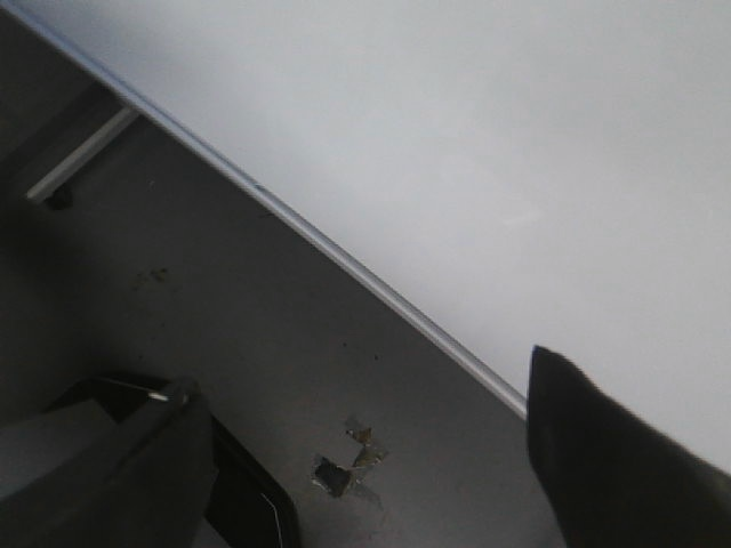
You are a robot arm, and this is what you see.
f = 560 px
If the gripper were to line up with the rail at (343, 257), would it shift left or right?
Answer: left
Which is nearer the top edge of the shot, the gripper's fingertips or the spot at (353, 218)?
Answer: the spot at (353, 218)
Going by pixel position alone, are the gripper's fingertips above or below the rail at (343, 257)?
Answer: below
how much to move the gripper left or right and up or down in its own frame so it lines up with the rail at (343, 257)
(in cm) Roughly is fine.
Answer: 2 left; 9 down
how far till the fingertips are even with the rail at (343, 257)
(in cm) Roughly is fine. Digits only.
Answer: 35
